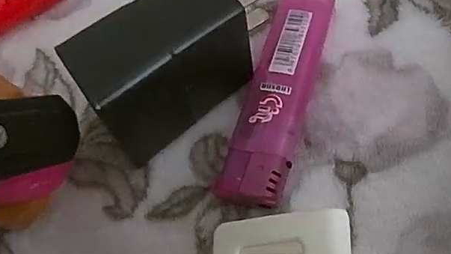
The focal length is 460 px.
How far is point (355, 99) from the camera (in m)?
0.15
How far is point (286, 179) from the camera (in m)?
0.14
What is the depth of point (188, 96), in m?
0.14
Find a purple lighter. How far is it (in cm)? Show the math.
Position in the image: (282, 96)
Endpoints: (249, 86), (307, 106)
Apparent size = √((307 − 249)² + (106 − 86)²) = 61 px
True size ≈ 1.9 cm
Depth = focal length × true size ÷ apparent size = 460 × 1.9 ÷ 61 = 14.3 cm
